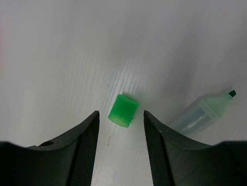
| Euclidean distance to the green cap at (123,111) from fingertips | 0.7 in |
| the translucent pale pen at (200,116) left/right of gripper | Right |
